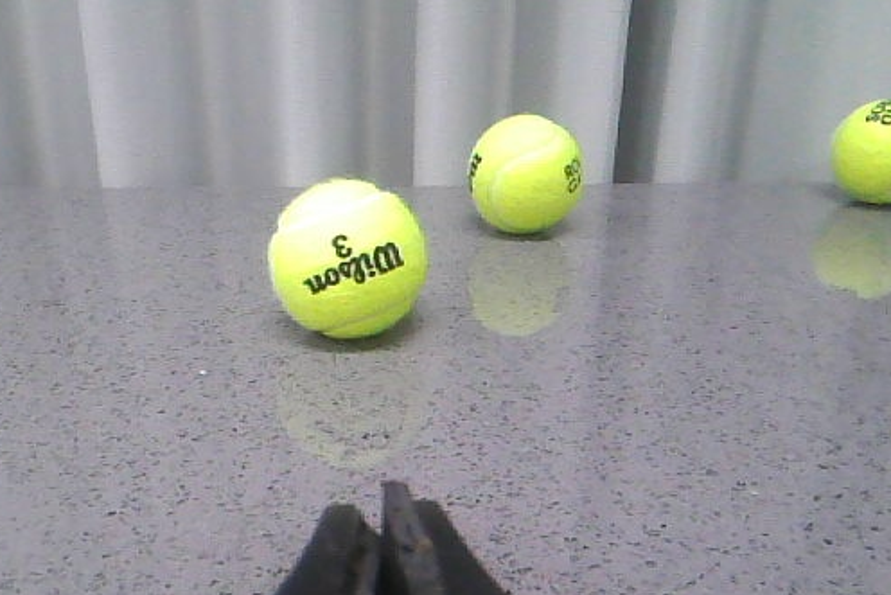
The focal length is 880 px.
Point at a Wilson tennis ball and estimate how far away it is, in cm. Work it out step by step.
Position in the image: (525, 168)
Edge pixels: (525, 114), (525, 232)
Span in the image = 232 - 114 = 118 px
Physical span ≈ 6.8 cm
Depth = focal length × physical span / span in the image = 880 × 6.8 / 118 = 50.7 cm
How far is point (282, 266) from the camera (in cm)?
37.3
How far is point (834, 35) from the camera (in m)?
0.62
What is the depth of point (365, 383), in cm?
35.3
